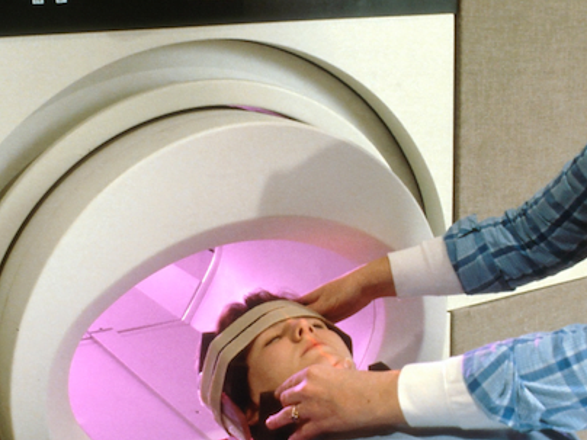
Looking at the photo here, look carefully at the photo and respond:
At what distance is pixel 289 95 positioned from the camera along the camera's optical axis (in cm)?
111

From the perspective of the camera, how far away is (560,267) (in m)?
1.23

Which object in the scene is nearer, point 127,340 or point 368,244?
point 368,244

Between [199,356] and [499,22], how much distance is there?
686 millimetres

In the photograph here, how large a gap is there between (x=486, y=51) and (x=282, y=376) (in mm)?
567

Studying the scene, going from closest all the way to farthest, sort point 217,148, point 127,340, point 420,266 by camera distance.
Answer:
1. point 217,148
2. point 420,266
3. point 127,340

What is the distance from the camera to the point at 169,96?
3.41 ft

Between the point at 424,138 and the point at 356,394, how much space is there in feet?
1.40

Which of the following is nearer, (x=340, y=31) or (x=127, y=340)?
(x=340, y=31)

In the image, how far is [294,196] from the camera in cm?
109

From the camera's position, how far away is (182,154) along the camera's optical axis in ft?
3.21

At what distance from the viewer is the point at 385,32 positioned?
1163 mm

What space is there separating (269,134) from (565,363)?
1.42 feet

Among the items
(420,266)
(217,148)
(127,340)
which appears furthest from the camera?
(127,340)

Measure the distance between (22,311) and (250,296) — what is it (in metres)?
0.41

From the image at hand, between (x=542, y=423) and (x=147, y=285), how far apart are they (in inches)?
39.3

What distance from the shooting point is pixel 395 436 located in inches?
40.6

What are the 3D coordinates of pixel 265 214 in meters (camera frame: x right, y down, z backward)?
(-0.04, -0.01, -1.08)

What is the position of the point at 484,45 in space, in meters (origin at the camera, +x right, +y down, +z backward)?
(0.29, -0.26, -1.26)

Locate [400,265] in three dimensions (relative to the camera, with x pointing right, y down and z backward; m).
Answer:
(0.15, 0.06, -1.19)

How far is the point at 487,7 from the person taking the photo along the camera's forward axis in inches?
49.3

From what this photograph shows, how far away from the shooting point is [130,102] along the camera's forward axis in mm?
1018
